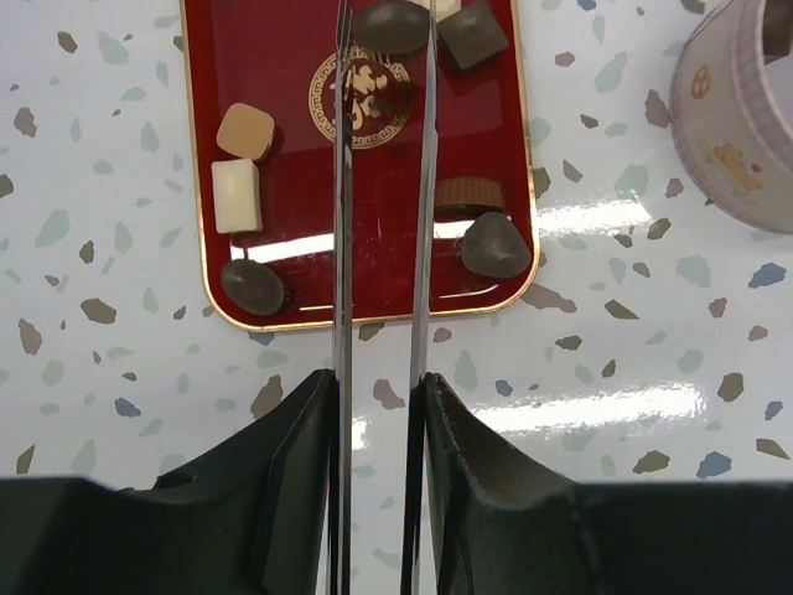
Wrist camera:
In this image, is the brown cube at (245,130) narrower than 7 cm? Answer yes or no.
Yes
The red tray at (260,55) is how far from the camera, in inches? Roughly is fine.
10 in.
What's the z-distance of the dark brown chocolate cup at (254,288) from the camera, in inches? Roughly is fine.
It's about 9 in away.
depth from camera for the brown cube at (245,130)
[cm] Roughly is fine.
I'd estimate 25 cm.
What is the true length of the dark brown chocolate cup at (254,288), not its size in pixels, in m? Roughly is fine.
Best guess, 0.04 m.
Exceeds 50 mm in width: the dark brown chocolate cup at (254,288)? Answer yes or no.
No
